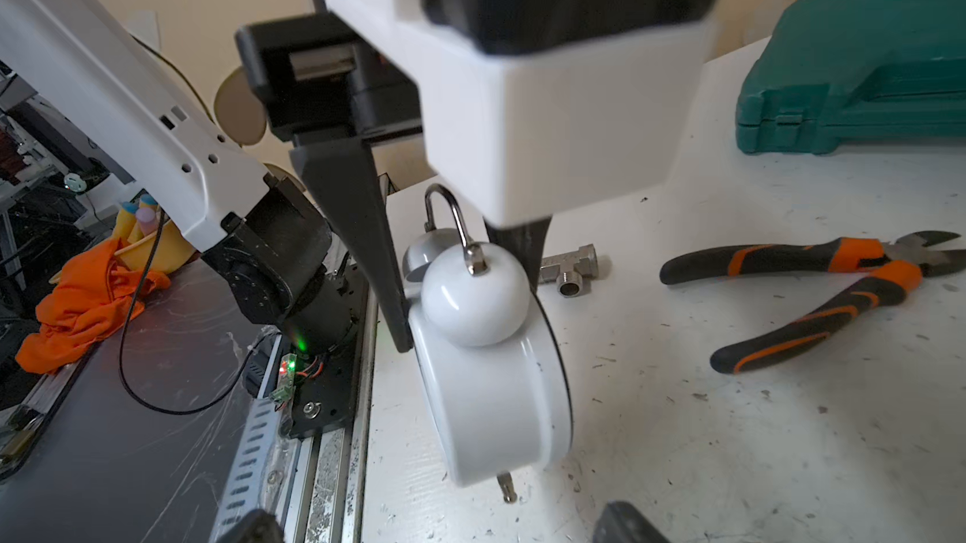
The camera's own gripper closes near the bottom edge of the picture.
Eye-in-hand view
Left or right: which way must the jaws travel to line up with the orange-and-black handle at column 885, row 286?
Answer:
Right, as far as I can tell.
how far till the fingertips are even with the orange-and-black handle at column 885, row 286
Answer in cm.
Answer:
Around 14.2 cm forward.
